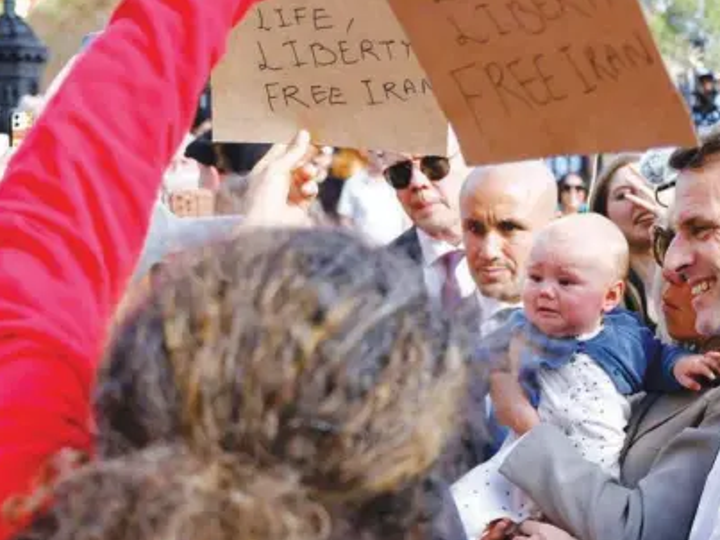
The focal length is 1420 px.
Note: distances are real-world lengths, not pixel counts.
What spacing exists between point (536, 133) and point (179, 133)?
570mm

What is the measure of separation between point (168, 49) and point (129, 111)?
84mm

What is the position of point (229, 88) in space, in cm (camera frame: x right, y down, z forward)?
(-22, -31, 245)

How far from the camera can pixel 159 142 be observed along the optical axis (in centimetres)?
153

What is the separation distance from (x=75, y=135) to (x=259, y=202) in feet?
3.65

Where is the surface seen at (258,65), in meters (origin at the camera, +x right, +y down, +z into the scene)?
(-0.17, -0.35, 2.43)

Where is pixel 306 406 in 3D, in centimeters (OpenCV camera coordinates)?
(-5, 12, 122)

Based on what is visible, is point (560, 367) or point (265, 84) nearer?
point (265, 84)

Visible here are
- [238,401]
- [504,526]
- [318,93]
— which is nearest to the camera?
[238,401]

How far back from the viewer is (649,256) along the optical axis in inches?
182

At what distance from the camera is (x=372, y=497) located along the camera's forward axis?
4.12ft

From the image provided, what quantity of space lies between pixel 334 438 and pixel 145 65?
20.6 inches

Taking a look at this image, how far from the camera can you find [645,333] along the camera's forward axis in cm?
320

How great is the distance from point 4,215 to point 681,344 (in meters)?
2.08

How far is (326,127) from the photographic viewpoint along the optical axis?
2.39 metres

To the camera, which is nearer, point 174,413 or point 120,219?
point 174,413

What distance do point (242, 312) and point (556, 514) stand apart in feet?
5.46

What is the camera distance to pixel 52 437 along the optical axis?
4.45ft

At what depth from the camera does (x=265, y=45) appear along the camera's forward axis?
2.41 m

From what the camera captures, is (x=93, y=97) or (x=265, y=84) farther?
(x=265, y=84)

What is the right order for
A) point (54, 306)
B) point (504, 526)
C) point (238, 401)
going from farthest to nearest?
1. point (504, 526)
2. point (54, 306)
3. point (238, 401)

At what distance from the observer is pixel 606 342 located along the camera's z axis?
122 inches

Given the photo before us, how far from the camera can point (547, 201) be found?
13.2 feet
